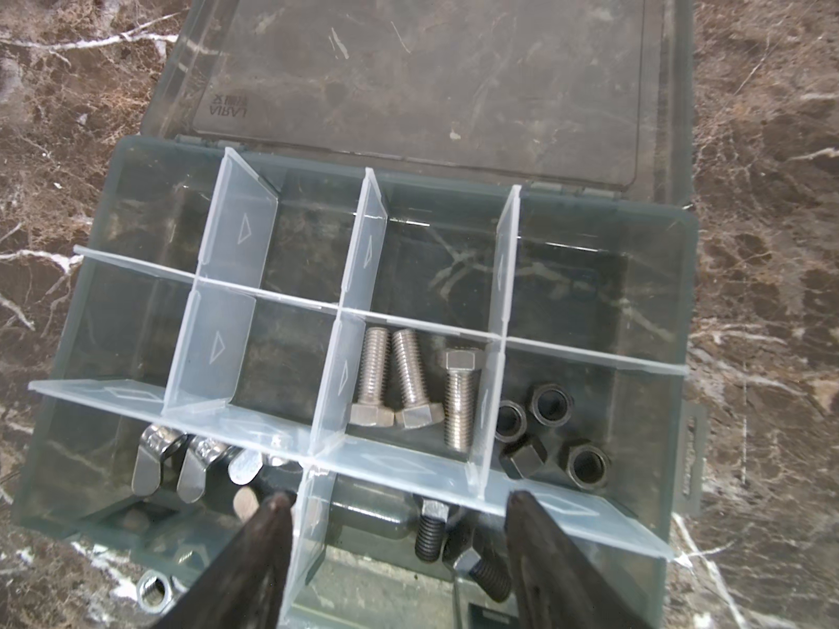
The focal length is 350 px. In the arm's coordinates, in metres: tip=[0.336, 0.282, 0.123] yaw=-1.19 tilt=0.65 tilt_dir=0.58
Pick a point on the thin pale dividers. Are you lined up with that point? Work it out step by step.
Thin pale dividers: at (245, 239)
Going straight down, the gripper lands at: (425, 440)
Gap right in the image ≈ -0.097 m
Gap up in the image ≈ 0.105 m
Image right, in the arm's axes = (cos(yaw), sin(yaw)) = (cos(-1.19), sin(-1.19)) = (0.372, -0.928)
Image up, in the arm's axes = (-sin(yaw), cos(yaw)) = (0.928, 0.372)
Move = gap right × image right + gap up × image up = -0.097 × (0.372, -0.928) + 0.105 × (0.928, 0.372) = (0.061, 0.129) m
Goal = tip + move = (0.336, 0.282) + (0.061, 0.129) = (0.397, 0.411) m
Distance to move = √(0.061² + 0.129²) = 0.143 m
Lined up (within 0.02 m)? 0.143 ≥ 0.02, so no
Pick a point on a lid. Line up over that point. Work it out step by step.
Lid: at (442, 82)
Going straight down, the gripper lands at: (425, 440)
Gap right in the image ≈ 0.016 m
Gap up in the image ≈ 0.209 m
Image right, in the arm's axes = (cos(yaw), sin(yaw)) = (cos(-1.19), sin(-1.19)) = (0.372, -0.928)
Image up, in the arm's axes = (-sin(yaw), cos(yaw)) = (0.928, 0.372)
Move = gap right × image right + gap up × image up = 0.016 × (0.372, -0.928) + 0.209 × (0.928, 0.372) = (0.200, 0.063) m
Goal = tip + move = (0.336, 0.282) + (0.200, 0.063) = (0.536, 0.345) m
Distance to move = √(0.200² + 0.063²) = 0.210 m
Lined up before moving (within 0.02 m)? 0.210 ≥ 0.02, so no
